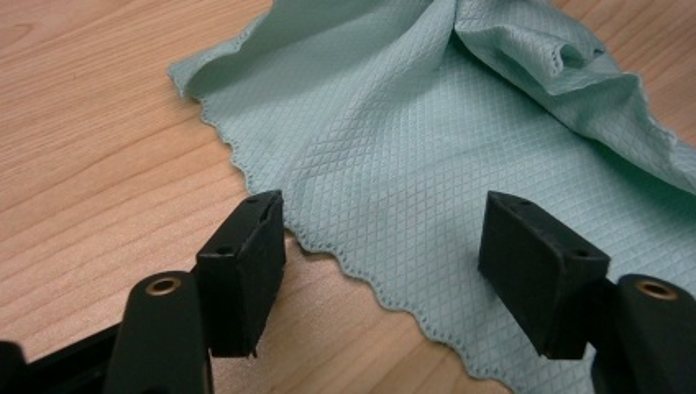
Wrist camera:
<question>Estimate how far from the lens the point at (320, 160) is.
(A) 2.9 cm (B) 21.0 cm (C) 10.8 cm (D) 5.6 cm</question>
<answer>C</answer>
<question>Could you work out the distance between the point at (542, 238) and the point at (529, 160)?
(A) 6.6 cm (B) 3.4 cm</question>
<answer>A</answer>
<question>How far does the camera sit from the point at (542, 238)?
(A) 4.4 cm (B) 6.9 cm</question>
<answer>B</answer>
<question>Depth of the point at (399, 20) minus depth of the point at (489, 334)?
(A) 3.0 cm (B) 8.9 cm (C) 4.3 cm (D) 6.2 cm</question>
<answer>D</answer>
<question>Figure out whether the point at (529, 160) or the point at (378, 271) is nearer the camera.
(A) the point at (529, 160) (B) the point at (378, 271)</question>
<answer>B</answer>
